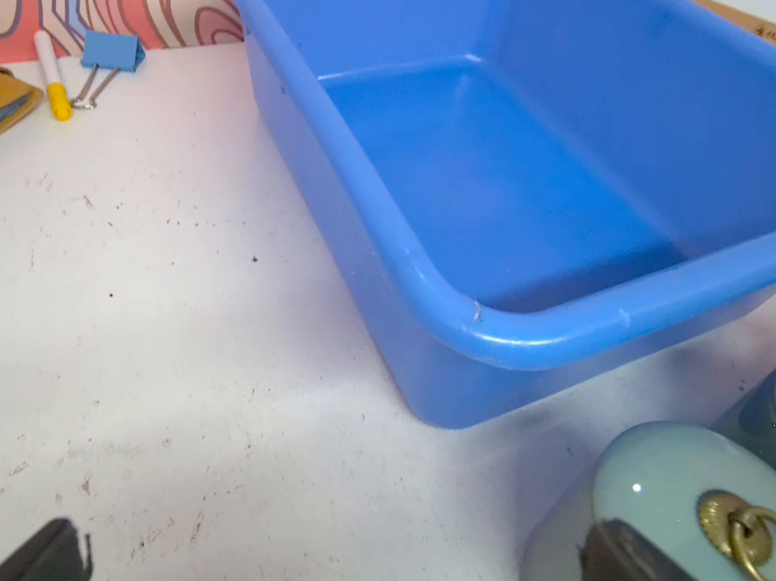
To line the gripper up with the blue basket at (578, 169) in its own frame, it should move 8.2 inches right and 2.2 inches down.
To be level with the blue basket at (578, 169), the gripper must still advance 14.3 inches.
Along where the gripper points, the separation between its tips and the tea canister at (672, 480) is 2.6 inches.
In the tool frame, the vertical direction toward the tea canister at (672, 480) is down.
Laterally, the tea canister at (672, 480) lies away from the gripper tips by 4.6 inches right.
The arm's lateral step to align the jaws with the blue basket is 8.2 inches right.
